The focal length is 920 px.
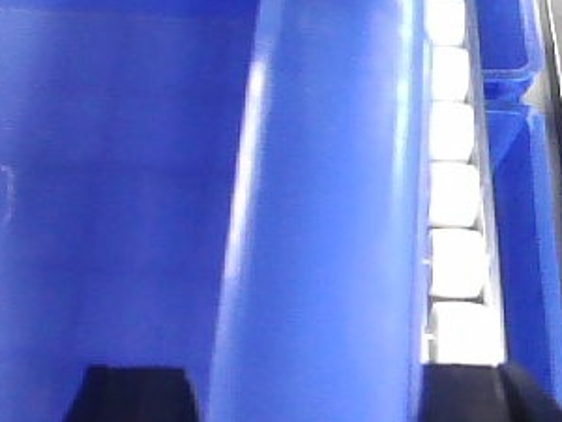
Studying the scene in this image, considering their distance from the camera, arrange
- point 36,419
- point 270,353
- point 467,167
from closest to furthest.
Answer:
point 270,353 < point 36,419 < point 467,167

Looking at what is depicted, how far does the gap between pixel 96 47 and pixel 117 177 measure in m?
0.05

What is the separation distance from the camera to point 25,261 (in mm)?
280

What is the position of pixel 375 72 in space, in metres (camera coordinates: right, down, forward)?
(0.011, -0.016, 0.106)

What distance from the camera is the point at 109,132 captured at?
29.7 cm

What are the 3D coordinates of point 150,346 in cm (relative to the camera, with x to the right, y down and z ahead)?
(-3.8, 4.0, 27.5)

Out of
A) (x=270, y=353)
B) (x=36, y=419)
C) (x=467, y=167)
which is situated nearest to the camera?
(x=270, y=353)

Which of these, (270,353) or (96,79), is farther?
(96,79)

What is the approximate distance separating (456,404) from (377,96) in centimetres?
3.5

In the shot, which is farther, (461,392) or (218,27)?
(218,27)

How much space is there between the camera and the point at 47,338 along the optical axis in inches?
10.82

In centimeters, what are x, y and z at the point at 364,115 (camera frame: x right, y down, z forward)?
(0.9, -1.1, 10.4)

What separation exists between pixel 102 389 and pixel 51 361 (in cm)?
17.4

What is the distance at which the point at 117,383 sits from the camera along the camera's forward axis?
4.26 inches

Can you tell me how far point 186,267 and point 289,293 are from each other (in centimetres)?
19.0

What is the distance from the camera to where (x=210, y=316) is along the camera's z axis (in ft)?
0.93

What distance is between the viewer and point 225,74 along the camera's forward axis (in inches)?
11.99

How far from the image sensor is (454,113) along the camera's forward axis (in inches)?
17.46

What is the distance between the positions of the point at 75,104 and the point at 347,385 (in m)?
0.23

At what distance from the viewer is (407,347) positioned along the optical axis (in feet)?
0.31

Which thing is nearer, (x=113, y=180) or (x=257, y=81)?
(x=257, y=81)

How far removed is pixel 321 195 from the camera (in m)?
0.10

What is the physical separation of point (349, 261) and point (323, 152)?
1.3 cm
